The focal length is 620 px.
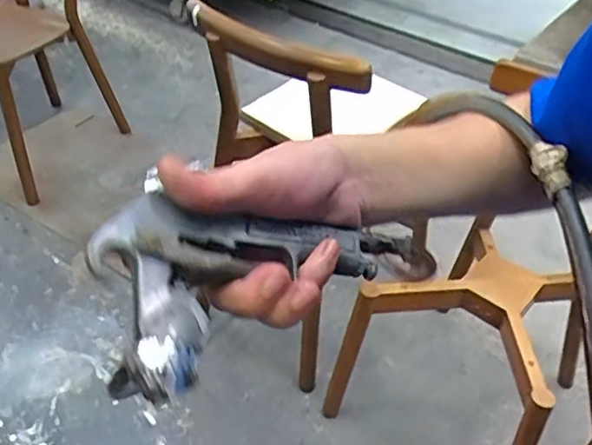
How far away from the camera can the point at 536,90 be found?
0.439m

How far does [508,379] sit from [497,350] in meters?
0.132

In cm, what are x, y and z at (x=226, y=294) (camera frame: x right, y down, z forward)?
(-3.5, 3.6, 31.3)

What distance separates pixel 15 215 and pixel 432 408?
1447mm

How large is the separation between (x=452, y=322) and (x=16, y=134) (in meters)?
1.614

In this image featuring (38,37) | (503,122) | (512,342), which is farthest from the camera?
(38,37)

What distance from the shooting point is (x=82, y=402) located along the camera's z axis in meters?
1.557

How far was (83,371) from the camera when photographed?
1.615 metres

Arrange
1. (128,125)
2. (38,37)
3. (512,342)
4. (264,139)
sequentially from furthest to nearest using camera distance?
1. (128,125)
2. (38,37)
3. (264,139)
4. (512,342)

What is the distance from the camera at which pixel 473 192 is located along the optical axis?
0.432m

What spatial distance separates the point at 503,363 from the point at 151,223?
64.93 inches

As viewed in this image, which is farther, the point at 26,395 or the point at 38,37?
the point at 38,37

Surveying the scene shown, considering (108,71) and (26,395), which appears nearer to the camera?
(26,395)

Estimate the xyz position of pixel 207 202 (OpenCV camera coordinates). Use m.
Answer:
(-0.045, -0.010, 0.316)

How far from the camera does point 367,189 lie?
1.293 ft

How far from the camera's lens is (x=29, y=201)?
7.032 ft

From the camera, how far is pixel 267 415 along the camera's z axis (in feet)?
5.062

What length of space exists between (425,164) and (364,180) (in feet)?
0.179

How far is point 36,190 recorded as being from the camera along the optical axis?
2.137 metres

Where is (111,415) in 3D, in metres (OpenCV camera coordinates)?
(-0.457, 0.479, 1.543)

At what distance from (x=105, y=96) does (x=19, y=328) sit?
134.3cm

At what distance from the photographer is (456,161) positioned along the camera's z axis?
426 mm
